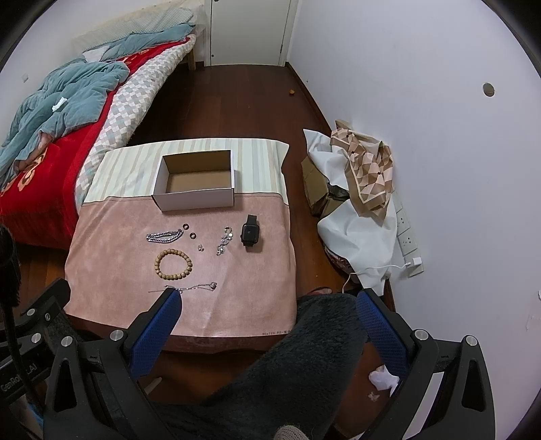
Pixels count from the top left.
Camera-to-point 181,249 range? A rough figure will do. About 42 cm from the camera.
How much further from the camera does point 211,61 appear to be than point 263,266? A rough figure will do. Point 211,61 sits 131 cm further back.
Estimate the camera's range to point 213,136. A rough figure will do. Depth: 122 cm.
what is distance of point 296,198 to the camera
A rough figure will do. Roughly 107 cm.
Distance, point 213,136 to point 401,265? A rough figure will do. About 128 cm, straight-line.
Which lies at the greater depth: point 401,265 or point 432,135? Point 401,265 is further away.
